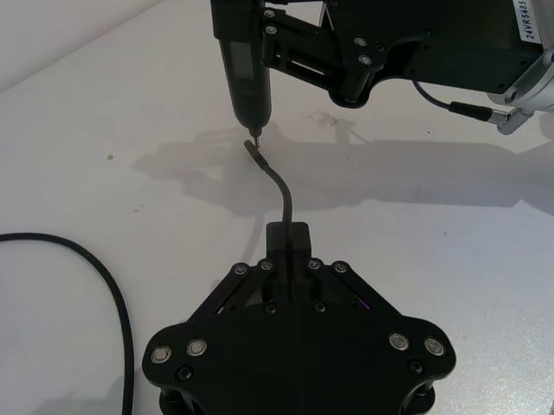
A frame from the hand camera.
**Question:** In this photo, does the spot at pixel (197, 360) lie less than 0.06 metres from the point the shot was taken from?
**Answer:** nope

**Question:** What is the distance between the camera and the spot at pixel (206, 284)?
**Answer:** 0.208 metres

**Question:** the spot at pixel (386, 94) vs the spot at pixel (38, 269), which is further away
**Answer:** the spot at pixel (386, 94)

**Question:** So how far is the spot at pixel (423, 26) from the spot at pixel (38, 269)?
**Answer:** 0.258 metres

